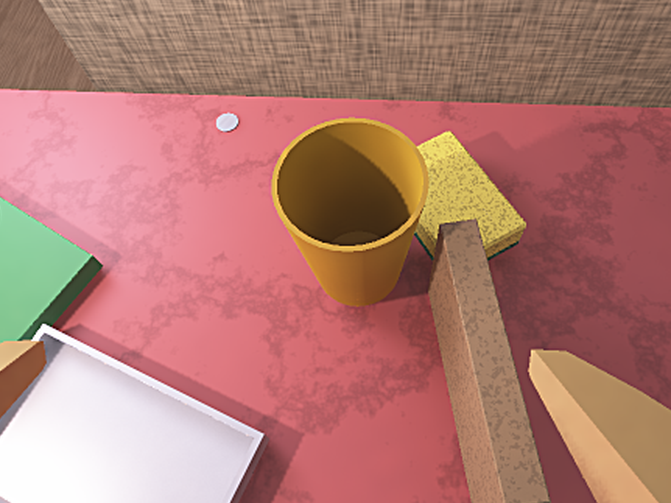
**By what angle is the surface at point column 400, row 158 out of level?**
approximately 83 degrees

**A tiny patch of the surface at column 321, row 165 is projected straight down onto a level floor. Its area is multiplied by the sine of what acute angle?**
approximately 7 degrees

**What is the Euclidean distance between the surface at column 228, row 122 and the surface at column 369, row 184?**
approximately 16.7 centimetres

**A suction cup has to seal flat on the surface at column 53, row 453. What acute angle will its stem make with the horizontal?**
approximately 90 degrees

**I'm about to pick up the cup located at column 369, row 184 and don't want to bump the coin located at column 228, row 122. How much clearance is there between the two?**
approximately 13.3 centimetres

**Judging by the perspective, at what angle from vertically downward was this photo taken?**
approximately 26 degrees

